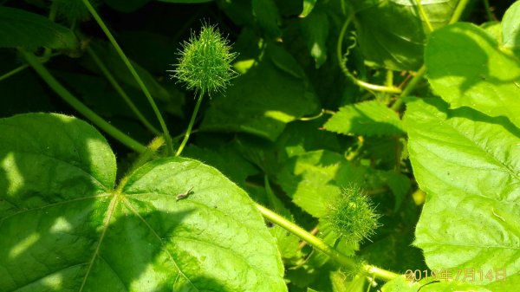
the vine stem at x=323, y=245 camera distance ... 13.4in
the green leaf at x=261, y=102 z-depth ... 16.2in
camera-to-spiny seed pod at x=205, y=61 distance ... 12.8in
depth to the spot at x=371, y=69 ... 17.0in
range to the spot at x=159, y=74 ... 16.8in
